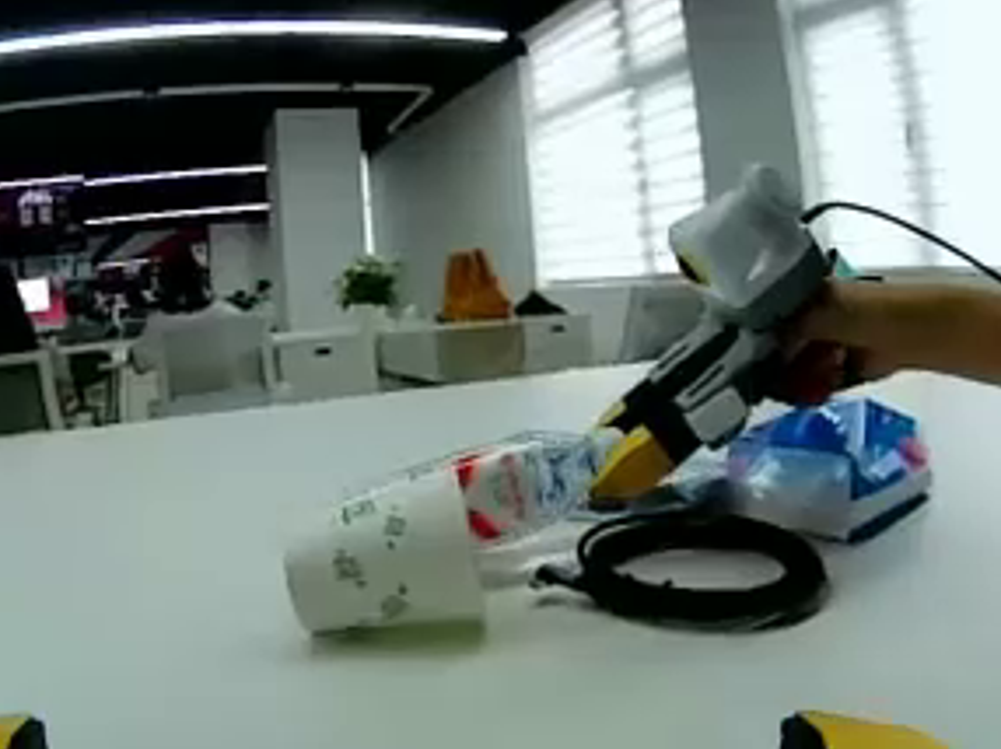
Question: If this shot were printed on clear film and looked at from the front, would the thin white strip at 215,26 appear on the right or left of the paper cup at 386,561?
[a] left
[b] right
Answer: a

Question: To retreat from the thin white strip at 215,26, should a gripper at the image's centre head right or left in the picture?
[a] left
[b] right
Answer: b

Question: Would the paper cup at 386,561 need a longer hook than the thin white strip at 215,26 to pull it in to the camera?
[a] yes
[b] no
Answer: b

